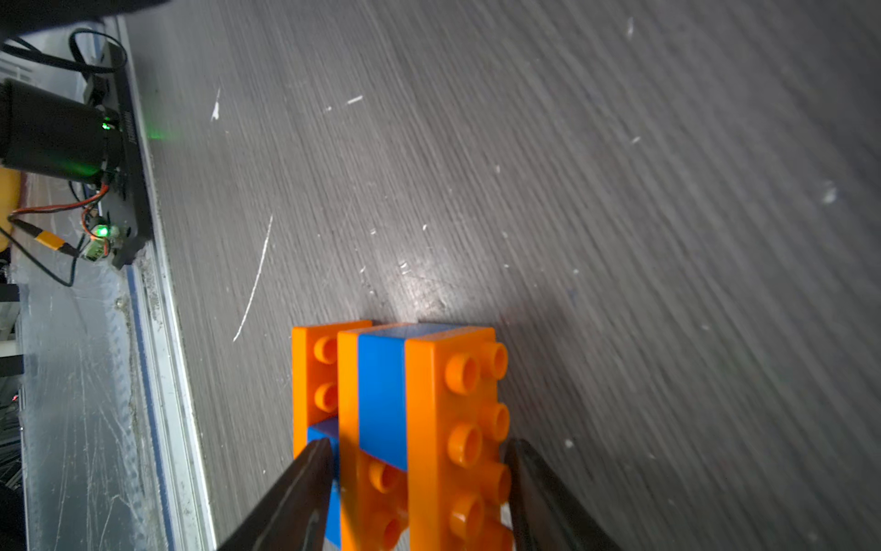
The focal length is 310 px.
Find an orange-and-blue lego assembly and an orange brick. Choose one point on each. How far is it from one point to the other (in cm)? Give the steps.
Orange-and-blue lego assembly: at (420, 421), depth ≈ 7.4 cm
Orange brick: at (457, 362), depth ≈ 7.5 cm
Gap in the image plane ≈ 1.6 cm
Depth gap = 7.5 - 7.4 = 0.1 cm
Straight-line distance = √(gap in the image plane² + depth gap²) = √(1.6² + 0.1²) = 1.6 cm
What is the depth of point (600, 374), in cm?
8.9
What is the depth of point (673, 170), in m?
0.082
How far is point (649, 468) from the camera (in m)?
0.083
